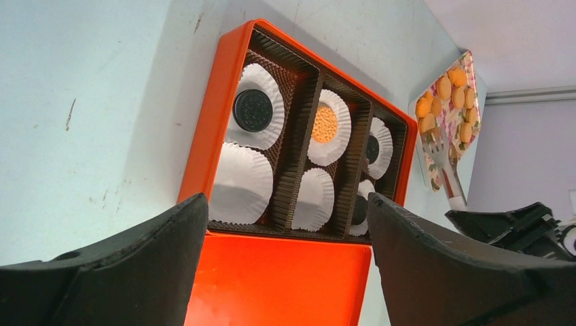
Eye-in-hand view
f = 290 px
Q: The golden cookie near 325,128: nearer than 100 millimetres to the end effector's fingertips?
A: no
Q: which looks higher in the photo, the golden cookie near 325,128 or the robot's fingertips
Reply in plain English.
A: The golden cookie near 325,128 is higher in the photo.
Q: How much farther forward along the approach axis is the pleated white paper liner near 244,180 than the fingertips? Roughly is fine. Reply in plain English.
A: The forward distance from the fingertips along the gripper's pointing direction to the pleated white paper liner near 244,180 is 110 millimetres.
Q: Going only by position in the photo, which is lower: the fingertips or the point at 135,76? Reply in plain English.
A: The fingertips are lower in the photo.
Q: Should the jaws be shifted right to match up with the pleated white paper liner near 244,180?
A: no
